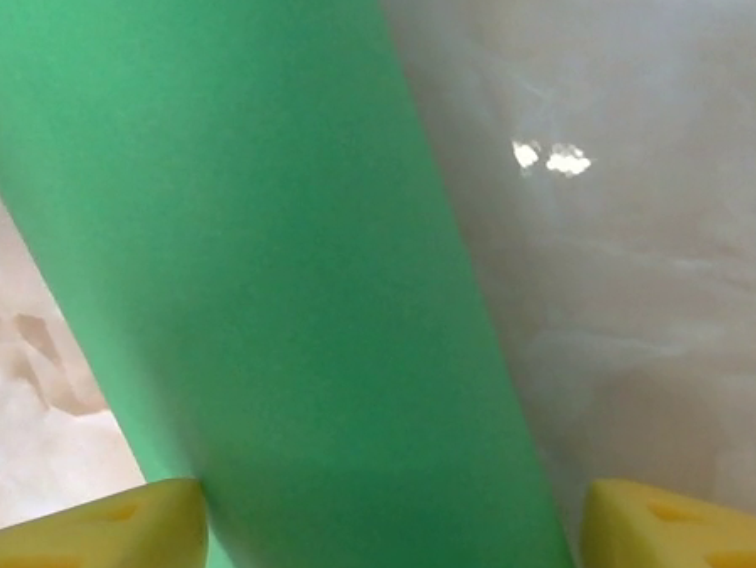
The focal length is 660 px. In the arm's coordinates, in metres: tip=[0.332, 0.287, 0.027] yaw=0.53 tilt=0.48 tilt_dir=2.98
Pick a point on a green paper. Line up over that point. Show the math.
Green paper: at (152, 32)
Going straight down, the gripper lands at: (395, 510)
Error right in the image ~ -0.020 m
Error up in the image ~ 0.063 m
Image right, in the arm's axes = (cos(yaw), sin(yaw)) = (cos(0.53), sin(0.53)) = (0.863, 0.506)
Image up, in the arm's axes = (-sin(yaw), cos(yaw)) = (-0.506, 0.863)
Move = error right * image right + error up * image up = -0.020 * (0.863, 0.506) + 0.063 * (-0.506, 0.863) = (-0.049, 0.044) m
Goal = tip + move = (0.332, 0.287) + (-0.049, 0.044) = (0.283, 0.331) m
Distance to move = sqrt((-0.049)**2 + 0.044**2) = 0.066 m
Lined up before the move (within 0.02 m)? 0.066 >= 0.02, so no
